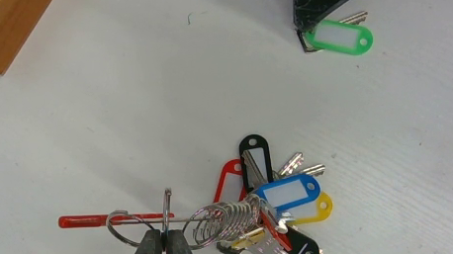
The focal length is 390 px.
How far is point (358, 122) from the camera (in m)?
0.281
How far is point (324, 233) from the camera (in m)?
0.278
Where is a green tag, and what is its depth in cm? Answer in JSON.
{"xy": [332, 36], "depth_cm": 29.1}
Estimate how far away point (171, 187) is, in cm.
30.4
